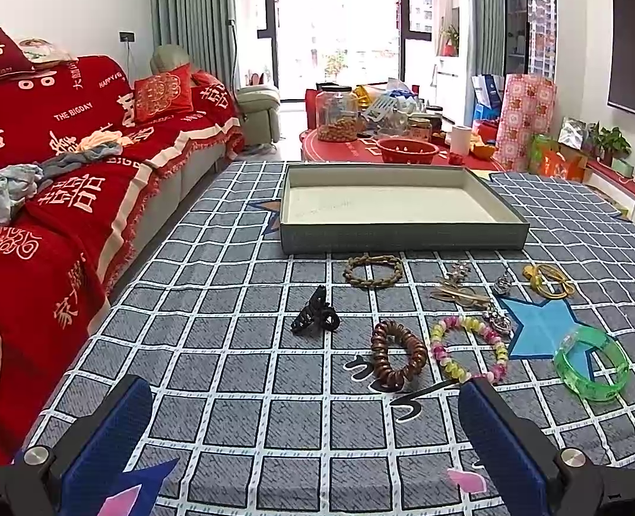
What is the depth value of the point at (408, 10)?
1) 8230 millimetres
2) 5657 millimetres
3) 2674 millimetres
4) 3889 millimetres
4

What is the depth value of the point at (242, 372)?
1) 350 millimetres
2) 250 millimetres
2

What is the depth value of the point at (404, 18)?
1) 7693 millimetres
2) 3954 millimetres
2

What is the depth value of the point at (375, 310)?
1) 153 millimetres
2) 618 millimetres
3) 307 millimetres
3

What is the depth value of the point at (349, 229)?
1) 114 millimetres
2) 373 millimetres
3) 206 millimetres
2

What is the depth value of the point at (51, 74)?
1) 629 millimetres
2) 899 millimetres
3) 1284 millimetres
3

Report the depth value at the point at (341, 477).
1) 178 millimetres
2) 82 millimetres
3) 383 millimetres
1

